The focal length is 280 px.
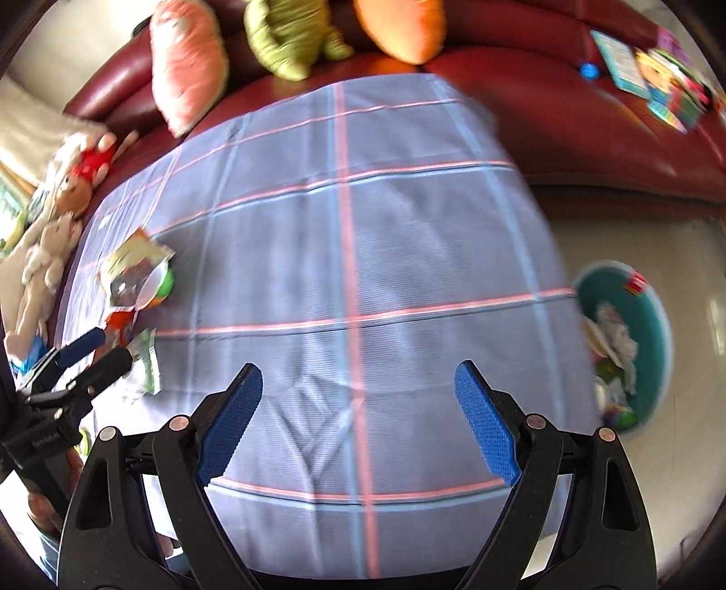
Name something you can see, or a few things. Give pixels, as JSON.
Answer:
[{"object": "tiled floor", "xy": [635, 235]}, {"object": "teal bin", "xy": [635, 345]}]

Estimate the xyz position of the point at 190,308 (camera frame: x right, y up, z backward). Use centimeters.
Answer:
(-18.8, -1.8, -27.1)

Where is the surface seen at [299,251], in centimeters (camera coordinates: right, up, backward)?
(-5.9, 4.1, -27.1)

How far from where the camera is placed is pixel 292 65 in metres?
0.513

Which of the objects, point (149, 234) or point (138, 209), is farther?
point (138, 209)

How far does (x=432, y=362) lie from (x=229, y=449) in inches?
6.55

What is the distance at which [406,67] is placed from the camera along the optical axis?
555 mm

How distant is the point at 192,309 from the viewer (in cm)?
26.9

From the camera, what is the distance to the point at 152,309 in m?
0.284

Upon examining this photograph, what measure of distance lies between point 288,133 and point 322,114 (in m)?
0.062

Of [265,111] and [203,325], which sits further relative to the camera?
[265,111]

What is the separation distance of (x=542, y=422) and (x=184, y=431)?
0.110 metres

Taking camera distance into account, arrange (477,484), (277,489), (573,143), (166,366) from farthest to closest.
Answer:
(573,143)
(166,366)
(277,489)
(477,484)

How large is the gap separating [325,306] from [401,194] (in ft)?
0.453

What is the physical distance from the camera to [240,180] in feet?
1.101

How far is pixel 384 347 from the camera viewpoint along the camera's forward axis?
22.0 cm

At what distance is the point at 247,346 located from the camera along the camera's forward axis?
0.793ft

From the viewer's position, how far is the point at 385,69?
0.543 metres
